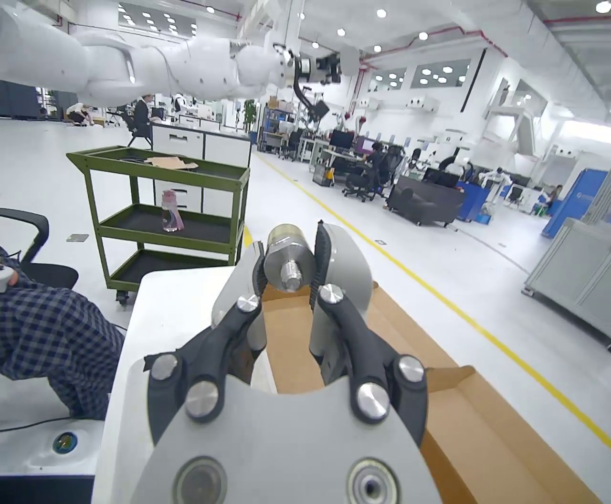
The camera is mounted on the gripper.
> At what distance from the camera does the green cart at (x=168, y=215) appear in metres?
1.18
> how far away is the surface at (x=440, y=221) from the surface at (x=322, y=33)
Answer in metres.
5.80
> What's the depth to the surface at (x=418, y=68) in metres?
5.31
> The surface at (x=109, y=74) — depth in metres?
0.39
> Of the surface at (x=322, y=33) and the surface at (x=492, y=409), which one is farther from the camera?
surface at (x=322, y=33)
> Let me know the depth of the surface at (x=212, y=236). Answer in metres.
1.22
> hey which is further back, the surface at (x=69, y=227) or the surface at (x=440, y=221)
surface at (x=440, y=221)
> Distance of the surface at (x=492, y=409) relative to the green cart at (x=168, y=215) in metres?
1.40
